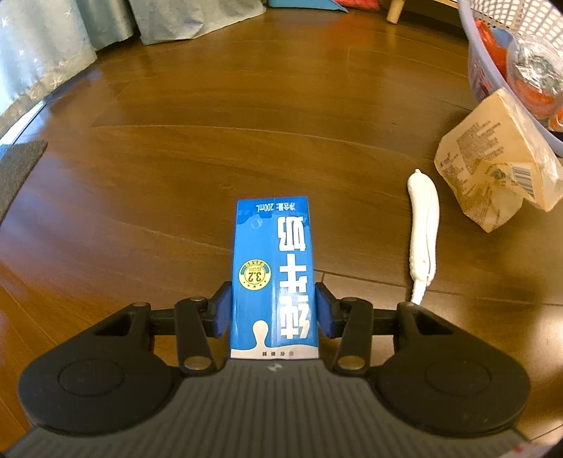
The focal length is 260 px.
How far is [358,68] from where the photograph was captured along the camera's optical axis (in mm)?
348

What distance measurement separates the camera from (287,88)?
0.321 m

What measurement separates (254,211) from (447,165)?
0.176 meters

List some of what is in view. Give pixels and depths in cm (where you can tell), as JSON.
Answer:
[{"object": "white toothbrush", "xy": [424, 229], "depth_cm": 18.1}, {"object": "grey mat", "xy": [18, 169]}, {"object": "yellow tissue pack", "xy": [493, 169], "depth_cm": 14.9}, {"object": "basket", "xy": [493, 70]}]

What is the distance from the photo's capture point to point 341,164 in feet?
0.806

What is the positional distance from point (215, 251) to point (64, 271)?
0.177 m

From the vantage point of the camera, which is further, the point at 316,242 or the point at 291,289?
the point at 316,242

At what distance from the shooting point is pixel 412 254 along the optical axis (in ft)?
0.582

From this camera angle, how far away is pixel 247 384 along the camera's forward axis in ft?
0.171

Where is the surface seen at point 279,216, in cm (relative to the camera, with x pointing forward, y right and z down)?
(16.1, 0.2, -0.3)

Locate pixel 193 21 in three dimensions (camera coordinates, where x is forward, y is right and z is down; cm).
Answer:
(46.0, -19.2, -46.6)

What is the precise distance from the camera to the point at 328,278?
0.190m

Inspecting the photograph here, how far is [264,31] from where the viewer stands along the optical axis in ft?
1.523

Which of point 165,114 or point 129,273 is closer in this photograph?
point 129,273

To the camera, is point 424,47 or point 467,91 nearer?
point 467,91

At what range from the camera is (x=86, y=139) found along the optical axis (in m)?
0.319

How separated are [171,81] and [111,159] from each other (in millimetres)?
180

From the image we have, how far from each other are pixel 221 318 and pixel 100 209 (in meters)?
0.227
